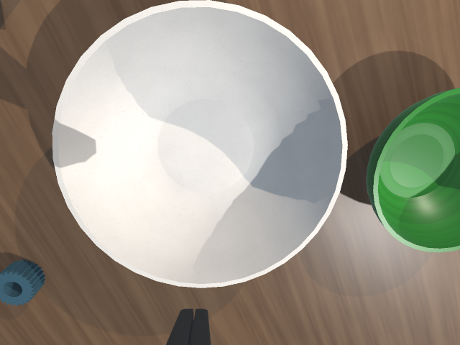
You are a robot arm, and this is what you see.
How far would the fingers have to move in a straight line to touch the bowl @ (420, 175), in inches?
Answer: Roughly 7.9 inches.
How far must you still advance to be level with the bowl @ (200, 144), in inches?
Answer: Roughly 4.4 inches.
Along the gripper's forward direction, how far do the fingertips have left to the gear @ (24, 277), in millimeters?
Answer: Roughly 95 millimeters.
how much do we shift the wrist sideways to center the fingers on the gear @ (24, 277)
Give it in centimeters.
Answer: Left: 13.6 centimeters.
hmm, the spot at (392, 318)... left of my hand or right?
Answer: Right.
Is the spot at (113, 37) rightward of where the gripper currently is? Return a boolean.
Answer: False
